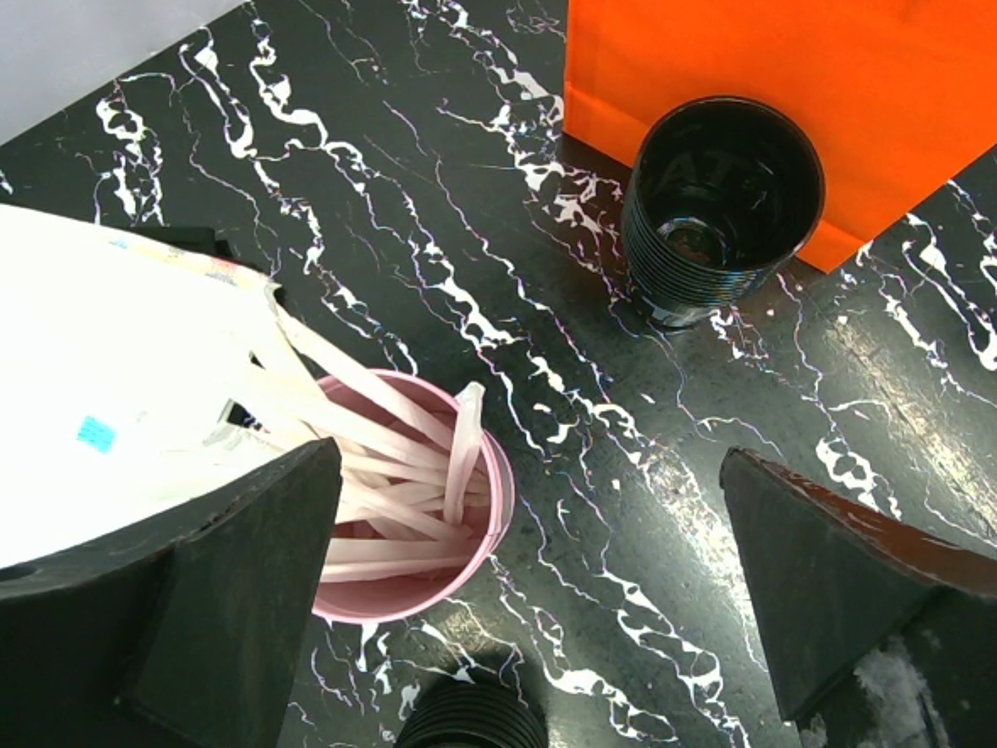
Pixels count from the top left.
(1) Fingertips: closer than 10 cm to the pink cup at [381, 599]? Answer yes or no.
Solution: No.
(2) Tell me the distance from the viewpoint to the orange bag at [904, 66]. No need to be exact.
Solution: 26 cm.
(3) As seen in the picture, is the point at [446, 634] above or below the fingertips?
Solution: Below.
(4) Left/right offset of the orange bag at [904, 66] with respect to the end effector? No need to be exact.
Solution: Right 15 cm.
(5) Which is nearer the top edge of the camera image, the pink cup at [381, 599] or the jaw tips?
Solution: The jaw tips.
